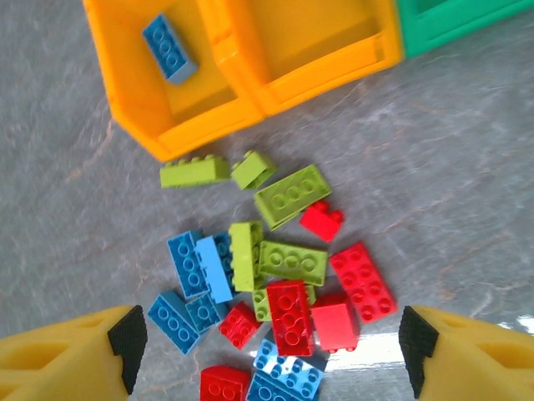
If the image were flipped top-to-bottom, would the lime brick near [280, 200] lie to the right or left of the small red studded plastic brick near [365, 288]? Left.
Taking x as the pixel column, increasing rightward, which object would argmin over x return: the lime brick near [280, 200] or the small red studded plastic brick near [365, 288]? The lime brick.
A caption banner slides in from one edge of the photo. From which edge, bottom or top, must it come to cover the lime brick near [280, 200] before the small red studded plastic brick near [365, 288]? Top.
